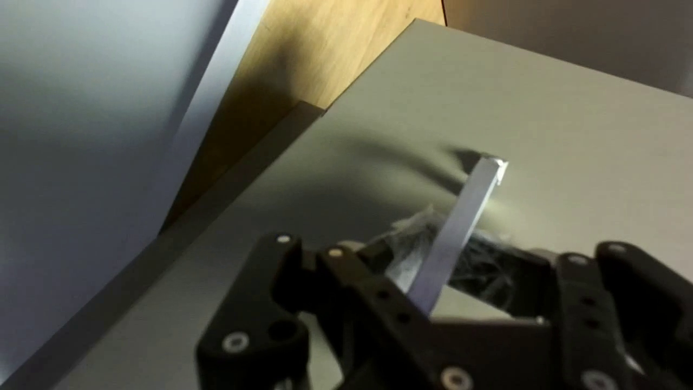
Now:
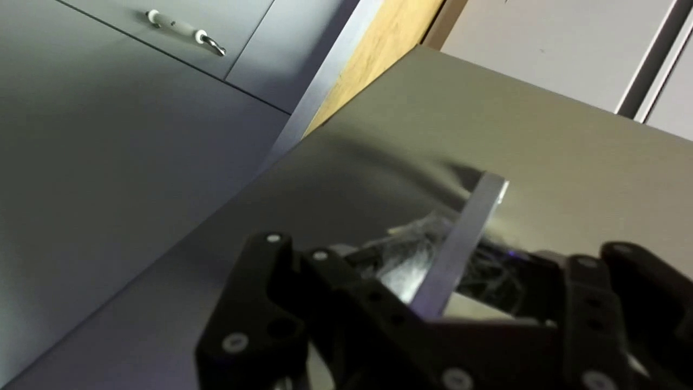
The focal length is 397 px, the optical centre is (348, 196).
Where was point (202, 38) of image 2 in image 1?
out of view
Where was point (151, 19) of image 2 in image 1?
out of view
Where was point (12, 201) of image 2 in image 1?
out of view
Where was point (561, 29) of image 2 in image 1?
out of view
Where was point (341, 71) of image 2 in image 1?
out of view
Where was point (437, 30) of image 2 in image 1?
out of view
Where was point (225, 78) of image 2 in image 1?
out of view
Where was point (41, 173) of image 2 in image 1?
out of view
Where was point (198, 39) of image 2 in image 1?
out of view
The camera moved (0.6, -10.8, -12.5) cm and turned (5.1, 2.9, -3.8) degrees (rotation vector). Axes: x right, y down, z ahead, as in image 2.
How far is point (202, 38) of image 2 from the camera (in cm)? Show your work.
Same point in image 1: out of view, so can't triangulate
Depth ≈ 51.1 cm
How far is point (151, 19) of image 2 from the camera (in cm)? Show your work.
Same point in image 1: out of view, so can't triangulate
Depth ≈ 53.6 cm
